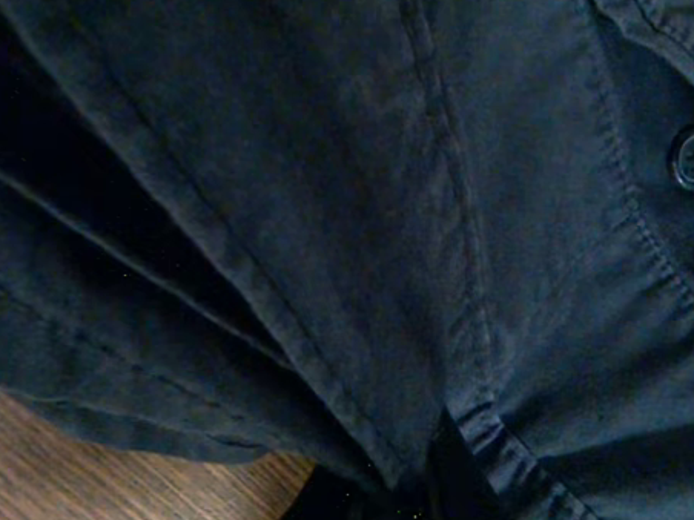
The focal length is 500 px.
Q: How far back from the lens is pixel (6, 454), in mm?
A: 96
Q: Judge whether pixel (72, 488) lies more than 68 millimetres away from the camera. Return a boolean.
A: True
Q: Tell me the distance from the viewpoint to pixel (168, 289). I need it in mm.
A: 86
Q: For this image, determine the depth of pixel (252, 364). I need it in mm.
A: 91
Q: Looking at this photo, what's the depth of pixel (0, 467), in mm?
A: 96
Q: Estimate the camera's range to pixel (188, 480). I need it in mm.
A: 103
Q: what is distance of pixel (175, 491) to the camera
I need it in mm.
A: 103
